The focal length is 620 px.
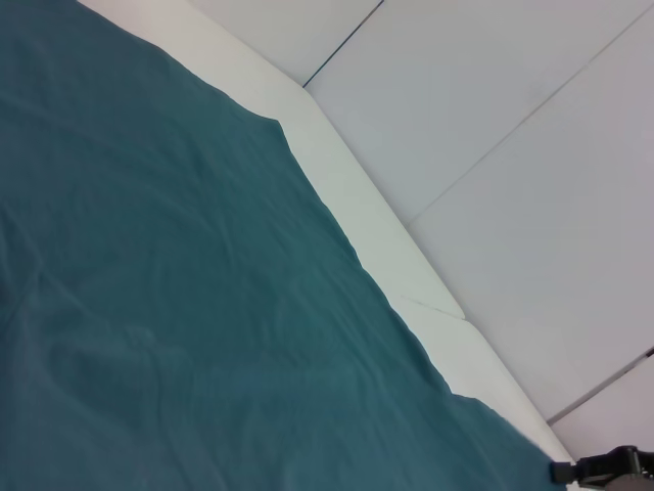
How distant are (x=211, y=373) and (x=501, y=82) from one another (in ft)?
2.564

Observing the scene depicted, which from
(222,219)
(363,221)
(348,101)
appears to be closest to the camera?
(222,219)

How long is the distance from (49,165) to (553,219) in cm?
71.2

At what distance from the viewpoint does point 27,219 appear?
333 millimetres

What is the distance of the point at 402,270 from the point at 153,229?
1.599 feet

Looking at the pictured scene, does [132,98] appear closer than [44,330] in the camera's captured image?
No

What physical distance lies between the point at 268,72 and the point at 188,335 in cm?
78.3

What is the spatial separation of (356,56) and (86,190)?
84.5cm

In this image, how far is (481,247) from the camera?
3.122ft

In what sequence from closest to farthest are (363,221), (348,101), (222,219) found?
(222,219) → (363,221) → (348,101)

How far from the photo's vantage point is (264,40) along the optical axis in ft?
3.537

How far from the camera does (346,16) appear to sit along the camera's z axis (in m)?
1.121

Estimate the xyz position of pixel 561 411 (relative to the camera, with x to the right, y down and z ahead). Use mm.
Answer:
(325, 218, 846)

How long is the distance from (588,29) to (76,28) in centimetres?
70.7

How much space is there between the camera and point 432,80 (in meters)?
1.043

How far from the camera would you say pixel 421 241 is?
1.015m

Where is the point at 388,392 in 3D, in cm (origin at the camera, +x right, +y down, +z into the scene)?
(5.7, 11.8, 51.7)

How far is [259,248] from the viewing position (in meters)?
0.525

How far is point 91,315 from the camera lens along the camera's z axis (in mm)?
309

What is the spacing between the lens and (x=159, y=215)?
0.439 m

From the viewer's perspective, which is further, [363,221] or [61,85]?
[363,221]

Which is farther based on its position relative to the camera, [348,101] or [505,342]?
[348,101]

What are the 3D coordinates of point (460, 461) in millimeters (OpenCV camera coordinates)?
(116, 176, 520)
